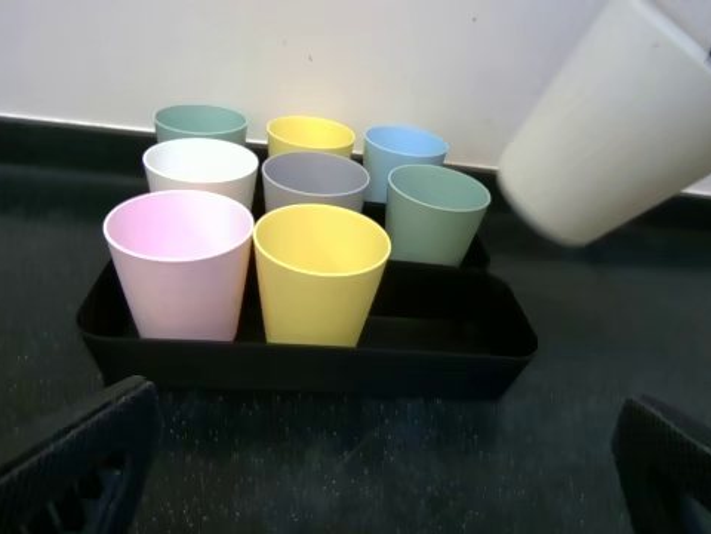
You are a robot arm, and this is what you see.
sensor-to-tray at pixel (298,367) distance - 26 cm
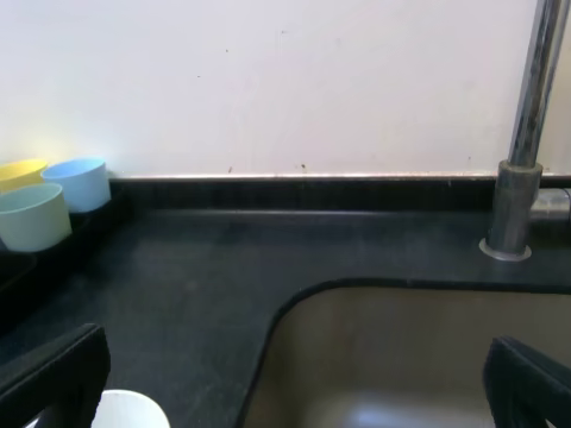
sensor-to-white cup at pixel (131,409) distance - 18 cm
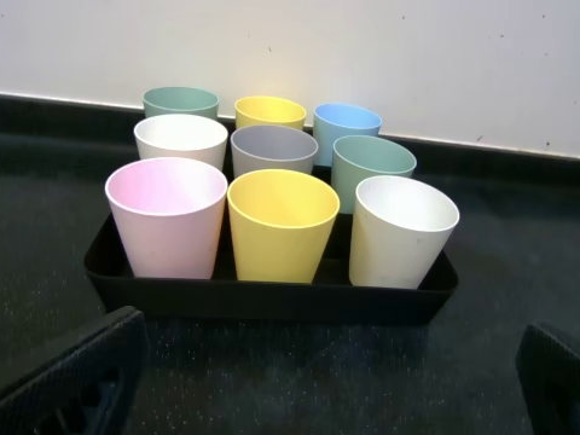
sensor-to-spot at (561,162) distance - 50 cm
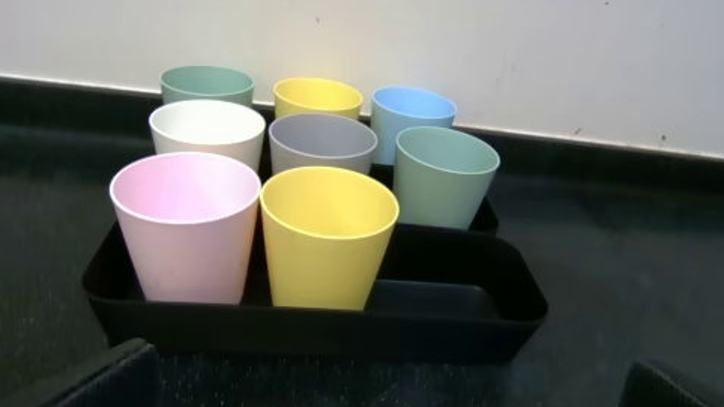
sensor-to-pink cup at pixel (188,229) distance - 23 cm
